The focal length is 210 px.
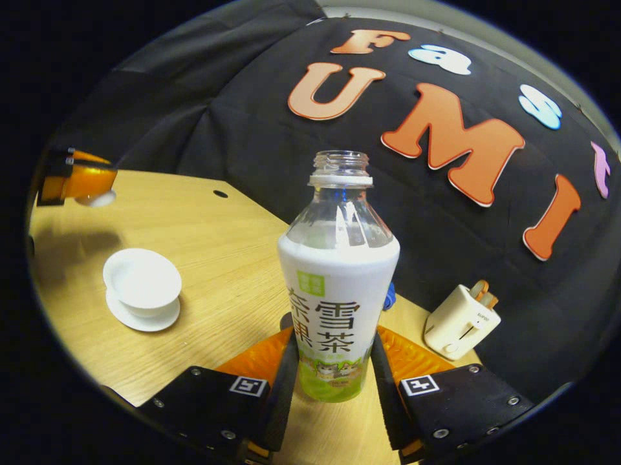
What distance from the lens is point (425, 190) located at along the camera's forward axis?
37.5cm

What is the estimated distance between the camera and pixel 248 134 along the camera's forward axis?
1.863ft

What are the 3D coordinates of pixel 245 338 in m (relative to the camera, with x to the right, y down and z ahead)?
(-0.080, 0.140, 0.205)

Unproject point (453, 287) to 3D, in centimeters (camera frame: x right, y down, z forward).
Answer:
(33.4, 14.6, 38.3)

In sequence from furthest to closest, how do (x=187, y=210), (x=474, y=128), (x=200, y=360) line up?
(x=187, y=210) > (x=474, y=128) > (x=200, y=360)

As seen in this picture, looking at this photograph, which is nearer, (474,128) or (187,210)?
(474,128)

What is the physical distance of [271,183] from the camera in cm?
56.3

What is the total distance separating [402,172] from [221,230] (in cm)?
42.0

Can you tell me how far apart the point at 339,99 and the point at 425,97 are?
21.7 centimetres

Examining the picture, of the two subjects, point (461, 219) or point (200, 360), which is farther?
point (461, 219)

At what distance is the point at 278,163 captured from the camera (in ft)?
1.76

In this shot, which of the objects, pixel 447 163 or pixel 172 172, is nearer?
pixel 447 163

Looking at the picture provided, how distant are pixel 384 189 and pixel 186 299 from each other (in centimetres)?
43.1

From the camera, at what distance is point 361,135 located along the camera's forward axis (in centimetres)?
41.7

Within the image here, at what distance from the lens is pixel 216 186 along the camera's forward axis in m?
0.65

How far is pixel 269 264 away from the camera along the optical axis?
38.6 centimetres

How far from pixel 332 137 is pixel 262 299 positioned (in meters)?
0.43

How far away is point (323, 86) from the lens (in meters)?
0.43

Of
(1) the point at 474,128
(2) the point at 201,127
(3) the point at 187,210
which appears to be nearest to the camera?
(1) the point at 474,128

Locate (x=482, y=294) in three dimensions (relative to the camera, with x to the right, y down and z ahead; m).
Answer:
(0.340, 0.139, 0.284)

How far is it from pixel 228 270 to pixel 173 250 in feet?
0.35

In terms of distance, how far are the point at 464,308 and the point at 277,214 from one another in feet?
1.71

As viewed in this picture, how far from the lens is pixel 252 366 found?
80mm
